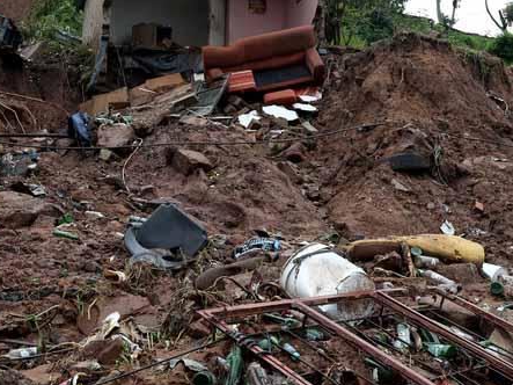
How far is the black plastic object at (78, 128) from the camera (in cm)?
888.3
